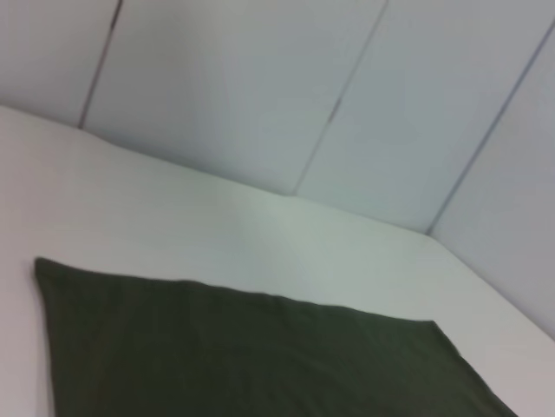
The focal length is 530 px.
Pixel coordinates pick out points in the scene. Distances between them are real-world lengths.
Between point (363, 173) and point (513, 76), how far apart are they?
1.104ft

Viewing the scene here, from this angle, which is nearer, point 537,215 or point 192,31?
point 192,31

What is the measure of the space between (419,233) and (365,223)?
17.5 centimetres

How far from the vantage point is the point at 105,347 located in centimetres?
40.4

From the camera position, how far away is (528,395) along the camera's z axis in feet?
2.147

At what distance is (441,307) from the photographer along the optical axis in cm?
79.1

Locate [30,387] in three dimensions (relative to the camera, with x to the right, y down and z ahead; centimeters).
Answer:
(-15.5, 11.3, 34.4)

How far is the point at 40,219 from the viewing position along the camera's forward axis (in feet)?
1.722

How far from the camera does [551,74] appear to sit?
975 mm

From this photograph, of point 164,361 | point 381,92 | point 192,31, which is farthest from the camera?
point 381,92

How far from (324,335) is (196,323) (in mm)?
152

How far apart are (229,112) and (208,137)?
0.053 metres

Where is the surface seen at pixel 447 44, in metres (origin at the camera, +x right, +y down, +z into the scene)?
(0.305, -0.289, 0.923)

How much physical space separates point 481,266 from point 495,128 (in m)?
0.274

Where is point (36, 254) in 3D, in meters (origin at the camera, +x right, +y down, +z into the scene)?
(-0.208, 0.038, 0.472)

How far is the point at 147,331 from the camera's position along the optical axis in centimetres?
44.3

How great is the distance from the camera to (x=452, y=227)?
109.6 cm

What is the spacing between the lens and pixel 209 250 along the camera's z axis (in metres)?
0.624

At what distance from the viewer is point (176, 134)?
2.745ft

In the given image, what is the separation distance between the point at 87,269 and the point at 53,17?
393mm

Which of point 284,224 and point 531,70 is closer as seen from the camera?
point 284,224

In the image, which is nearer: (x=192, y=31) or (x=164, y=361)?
(x=164, y=361)

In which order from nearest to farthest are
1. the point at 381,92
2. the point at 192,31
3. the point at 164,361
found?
the point at 164,361 < the point at 192,31 < the point at 381,92
